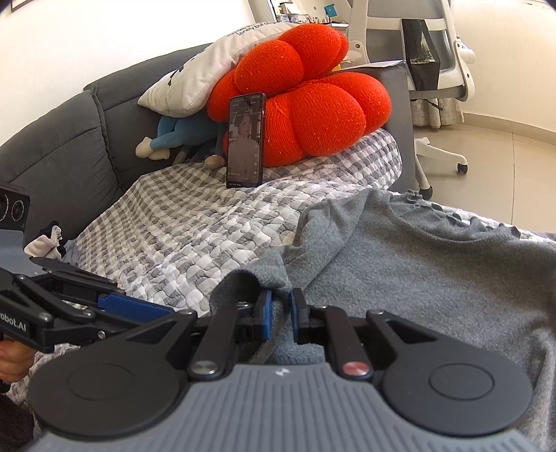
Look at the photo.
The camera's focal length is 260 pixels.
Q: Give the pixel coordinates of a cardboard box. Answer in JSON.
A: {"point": null}
Q: Is distance camera to the white pillow smaller than 80 cm? Answer in JSON.
A: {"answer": true}
Q: Point to a blue plush toy, then give the depth in centimetres. Answer in JSON.
A: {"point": [174, 139], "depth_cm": 58.4}
Q: how far away is the office chair from the camera in this shot
Measure in centimetres. Answer in JSON.
A: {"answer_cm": 62.7}
